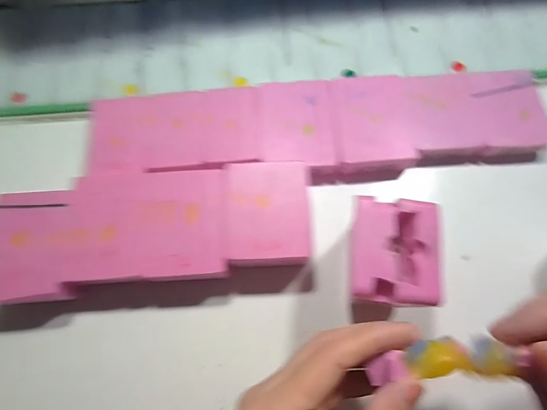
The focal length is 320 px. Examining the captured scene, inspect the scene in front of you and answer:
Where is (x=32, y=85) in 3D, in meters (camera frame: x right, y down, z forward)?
(-0.210, -0.105, 0.296)

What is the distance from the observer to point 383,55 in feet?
0.93

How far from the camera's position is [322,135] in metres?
0.24

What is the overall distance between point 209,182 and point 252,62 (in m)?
0.13

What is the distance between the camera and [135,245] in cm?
21.5

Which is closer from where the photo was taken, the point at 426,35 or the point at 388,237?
the point at 388,237

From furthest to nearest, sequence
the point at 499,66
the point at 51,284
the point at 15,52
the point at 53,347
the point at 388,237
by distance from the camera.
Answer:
the point at 15,52 > the point at 499,66 > the point at 53,347 > the point at 51,284 > the point at 388,237

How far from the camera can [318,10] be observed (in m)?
0.31

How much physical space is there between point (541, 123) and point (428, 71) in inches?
3.79

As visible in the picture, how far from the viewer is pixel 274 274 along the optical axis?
0.23 meters

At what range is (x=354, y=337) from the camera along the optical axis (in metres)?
0.14

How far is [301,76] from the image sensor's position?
0.924 ft

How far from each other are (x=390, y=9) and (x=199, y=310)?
0.32 meters

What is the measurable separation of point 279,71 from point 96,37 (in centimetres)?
17.4

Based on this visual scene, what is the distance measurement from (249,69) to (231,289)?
0.616 feet

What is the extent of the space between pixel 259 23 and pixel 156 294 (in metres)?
0.25

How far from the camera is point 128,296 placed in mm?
234

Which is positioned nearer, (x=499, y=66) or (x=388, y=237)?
(x=388, y=237)

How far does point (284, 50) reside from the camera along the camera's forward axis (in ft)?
0.95

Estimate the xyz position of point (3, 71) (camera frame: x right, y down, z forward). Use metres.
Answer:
(-0.235, -0.117, 0.298)

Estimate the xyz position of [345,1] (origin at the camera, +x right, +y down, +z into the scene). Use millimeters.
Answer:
(71, -198, 311)

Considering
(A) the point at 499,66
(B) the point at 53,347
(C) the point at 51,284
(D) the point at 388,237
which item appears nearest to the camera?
(D) the point at 388,237

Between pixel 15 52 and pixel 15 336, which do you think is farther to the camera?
pixel 15 52
